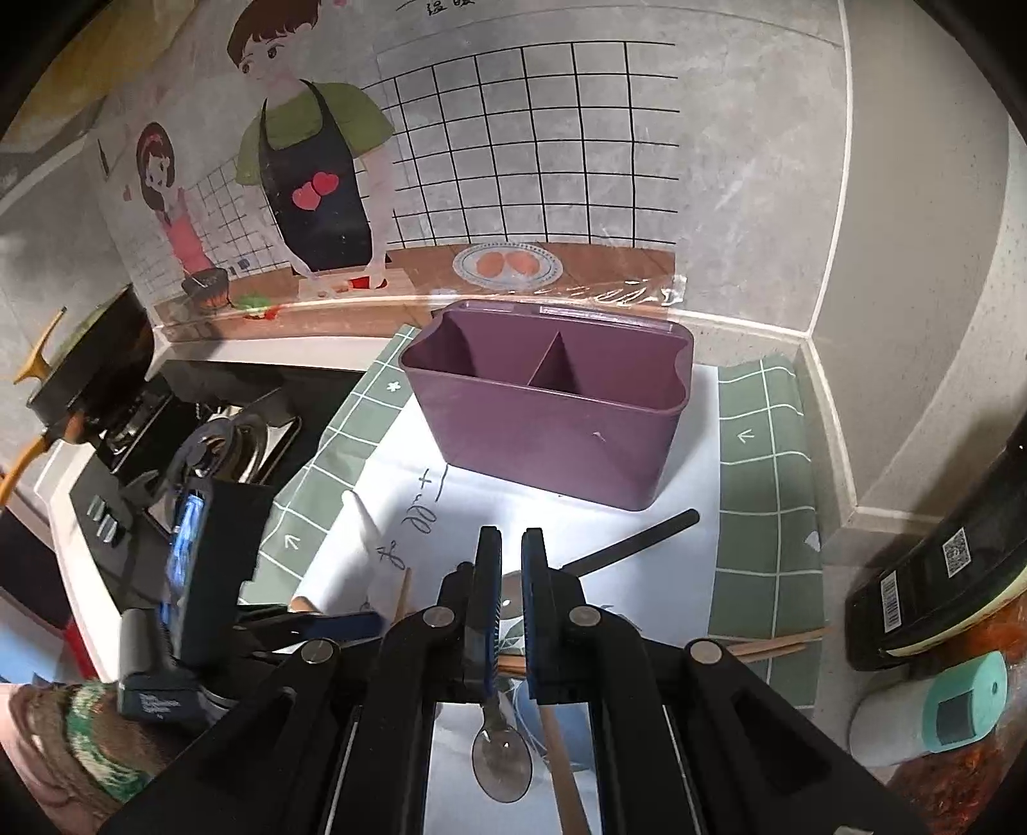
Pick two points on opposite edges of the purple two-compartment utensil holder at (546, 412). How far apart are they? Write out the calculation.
Actual size ≈ 13.5 cm
Opposite edges: (520, 484), (561, 306)
Size in the image = sqrt((561 - 520)^2 + (484 - 306)^2) = 183 px
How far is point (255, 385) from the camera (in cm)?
47.8
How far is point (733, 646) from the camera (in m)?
0.197
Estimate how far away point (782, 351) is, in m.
0.315
